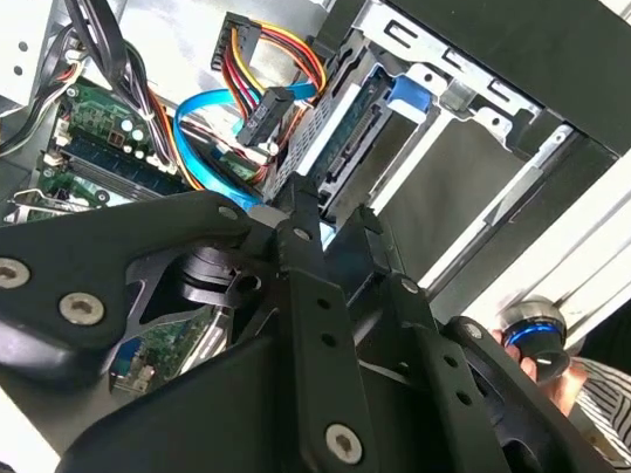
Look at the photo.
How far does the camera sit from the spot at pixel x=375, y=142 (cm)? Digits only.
21
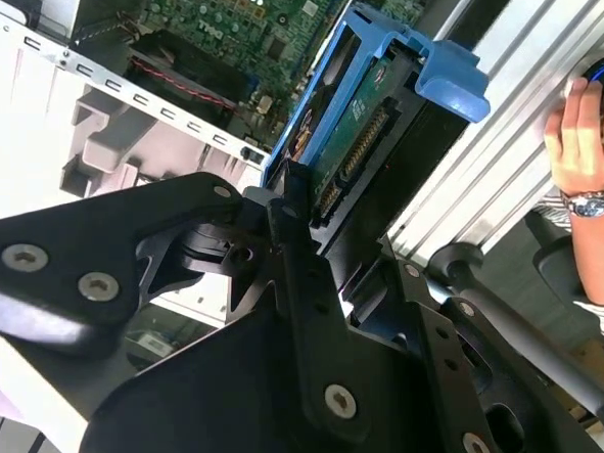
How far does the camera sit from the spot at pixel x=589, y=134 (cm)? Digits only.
43
